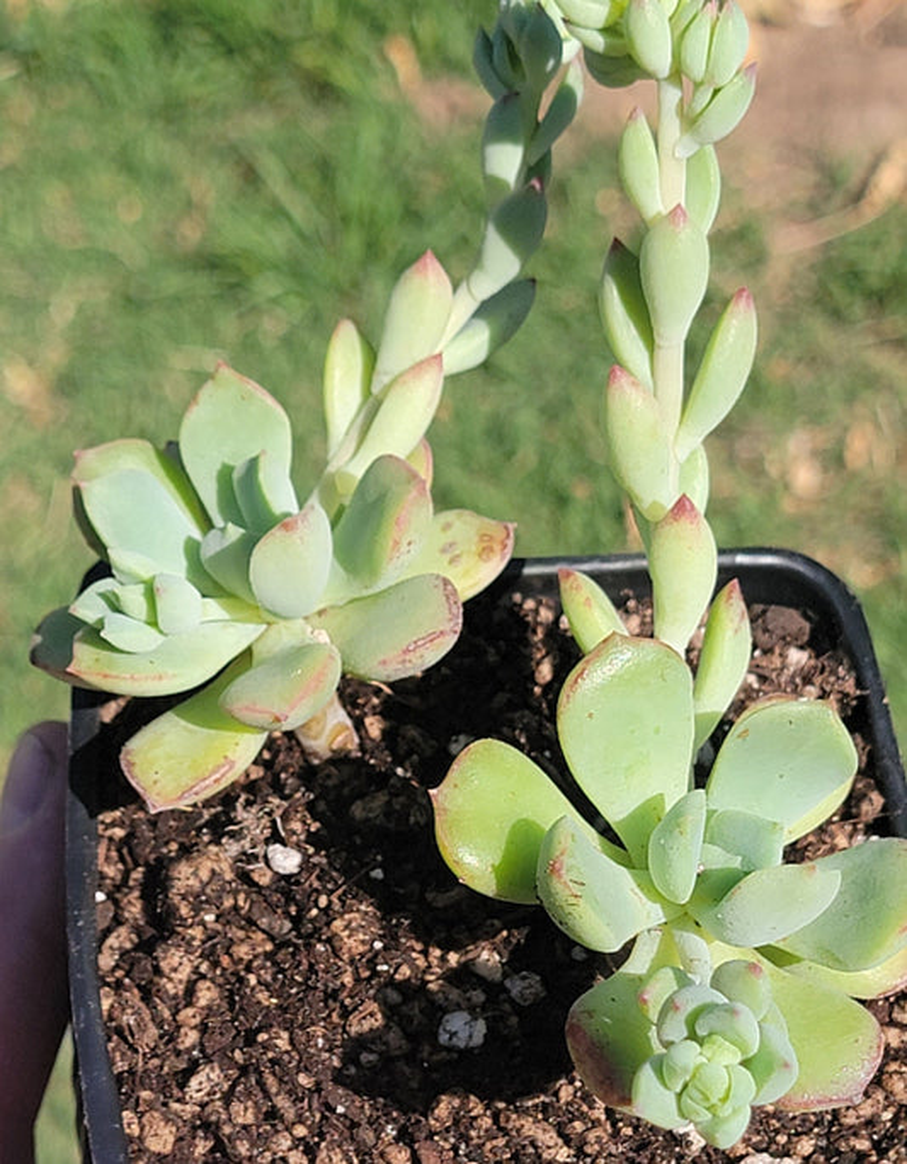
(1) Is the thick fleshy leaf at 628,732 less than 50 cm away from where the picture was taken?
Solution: yes
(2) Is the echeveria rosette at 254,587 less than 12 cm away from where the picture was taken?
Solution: no
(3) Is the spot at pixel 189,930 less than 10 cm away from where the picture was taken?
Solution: no
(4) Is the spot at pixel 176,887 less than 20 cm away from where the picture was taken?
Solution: no
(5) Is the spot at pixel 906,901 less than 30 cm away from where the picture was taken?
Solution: yes
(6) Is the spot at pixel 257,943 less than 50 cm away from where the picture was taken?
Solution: yes
